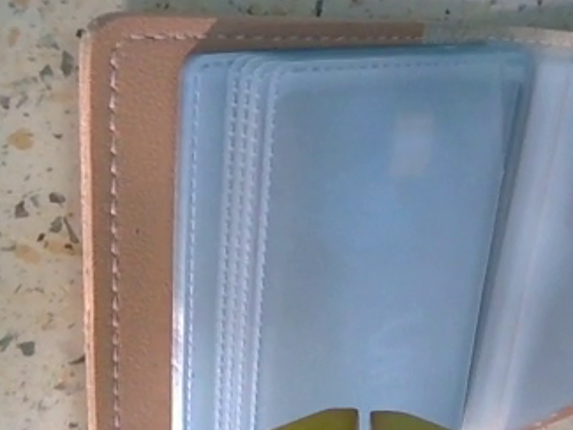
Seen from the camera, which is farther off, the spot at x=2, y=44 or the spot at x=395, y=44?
That would be the spot at x=395, y=44.

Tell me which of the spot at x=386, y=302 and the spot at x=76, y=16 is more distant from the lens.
The farther one is the spot at x=386, y=302.

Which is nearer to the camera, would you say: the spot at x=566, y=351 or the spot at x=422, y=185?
The spot at x=422, y=185.

